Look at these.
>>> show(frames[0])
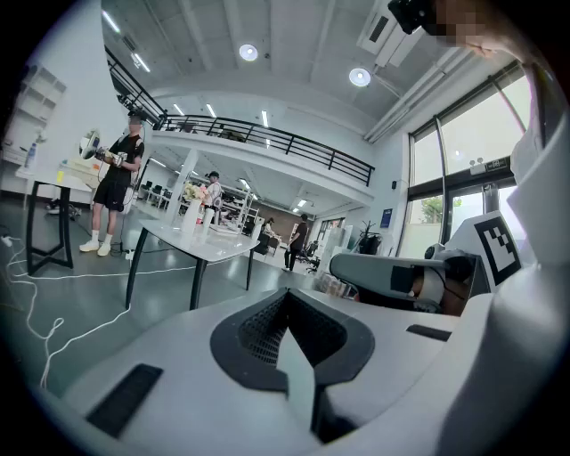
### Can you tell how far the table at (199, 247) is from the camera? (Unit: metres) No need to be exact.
0.7 m

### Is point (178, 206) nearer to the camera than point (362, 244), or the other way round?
point (362, 244)

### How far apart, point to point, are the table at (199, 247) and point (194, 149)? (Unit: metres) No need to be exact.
4.3 m

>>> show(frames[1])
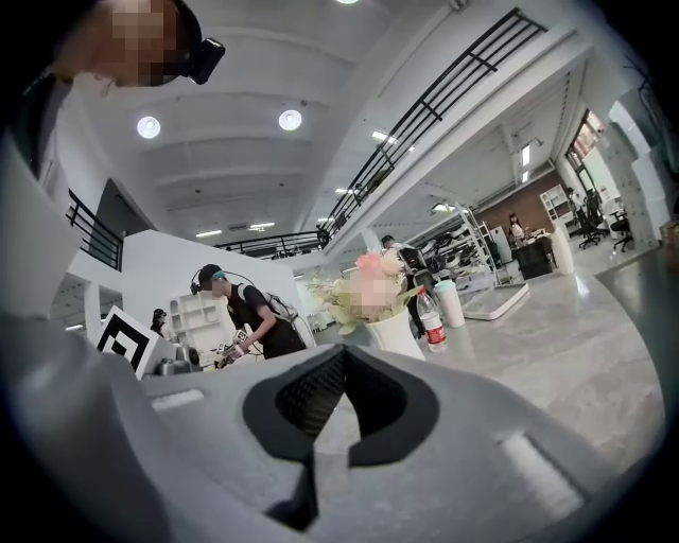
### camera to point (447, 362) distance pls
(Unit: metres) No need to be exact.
0.4 m

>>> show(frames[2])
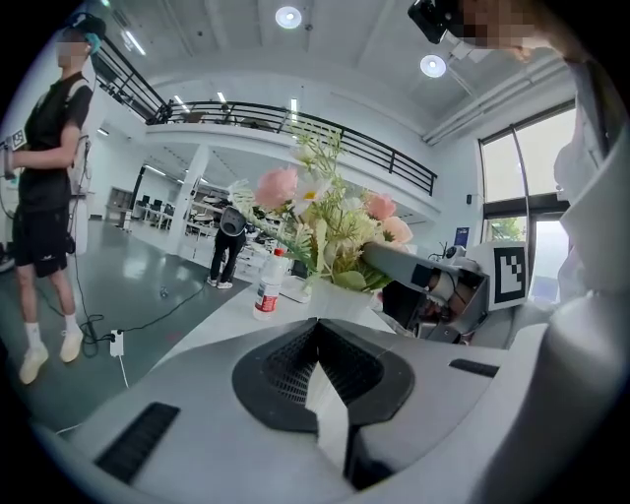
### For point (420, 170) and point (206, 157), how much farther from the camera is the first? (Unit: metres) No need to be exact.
0.7 m

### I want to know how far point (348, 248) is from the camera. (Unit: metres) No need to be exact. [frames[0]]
3.5 m

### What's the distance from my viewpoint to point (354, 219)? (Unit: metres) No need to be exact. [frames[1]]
4.1 m

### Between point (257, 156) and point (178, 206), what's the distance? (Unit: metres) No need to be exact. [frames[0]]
2.8 m

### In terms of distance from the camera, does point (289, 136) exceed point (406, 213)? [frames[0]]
yes

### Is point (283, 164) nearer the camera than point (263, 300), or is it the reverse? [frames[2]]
point (263, 300)

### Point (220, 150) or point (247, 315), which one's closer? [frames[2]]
point (247, 315)

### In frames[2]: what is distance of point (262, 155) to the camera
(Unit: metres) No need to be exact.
2.5 m

